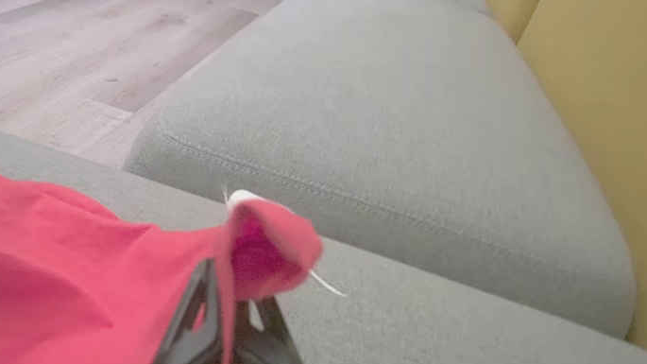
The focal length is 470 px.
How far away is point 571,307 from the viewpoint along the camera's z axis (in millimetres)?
483

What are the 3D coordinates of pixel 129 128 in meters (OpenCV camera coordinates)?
(-0.468, -0.136, 1.088)

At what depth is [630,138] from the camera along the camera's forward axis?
0.684 m

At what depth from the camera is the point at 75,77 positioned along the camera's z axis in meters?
1.233

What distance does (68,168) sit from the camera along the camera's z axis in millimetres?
327

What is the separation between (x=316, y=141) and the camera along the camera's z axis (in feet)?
1.657

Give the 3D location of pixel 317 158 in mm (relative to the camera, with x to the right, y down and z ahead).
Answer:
(-7, -24, 489)

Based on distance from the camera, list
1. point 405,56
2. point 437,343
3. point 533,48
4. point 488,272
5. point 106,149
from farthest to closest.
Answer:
point 533,48, point 106,149, point 405,56, point 488,272, point 437,343

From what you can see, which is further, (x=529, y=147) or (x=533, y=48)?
(x=533, y=48)

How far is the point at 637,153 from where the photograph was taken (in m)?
0.656

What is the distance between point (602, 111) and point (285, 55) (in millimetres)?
472

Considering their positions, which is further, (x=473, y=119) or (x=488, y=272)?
(x=473, y=119)

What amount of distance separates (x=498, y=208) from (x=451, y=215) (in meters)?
0.052

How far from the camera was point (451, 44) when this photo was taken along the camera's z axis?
0.922 meters

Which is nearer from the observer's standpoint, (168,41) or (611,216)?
(611,216)

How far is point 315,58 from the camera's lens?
682 millimetres

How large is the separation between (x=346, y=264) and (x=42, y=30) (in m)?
1.557

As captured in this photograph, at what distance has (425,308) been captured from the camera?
0.307 meters

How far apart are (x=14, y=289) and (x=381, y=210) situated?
1.168 feet

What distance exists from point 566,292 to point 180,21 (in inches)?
69.08

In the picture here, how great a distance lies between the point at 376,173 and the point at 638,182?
1.108ft

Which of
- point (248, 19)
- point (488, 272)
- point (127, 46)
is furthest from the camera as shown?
point (248, 19)

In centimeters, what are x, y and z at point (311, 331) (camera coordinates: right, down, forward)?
(-0.6, 8.1, 25.1)
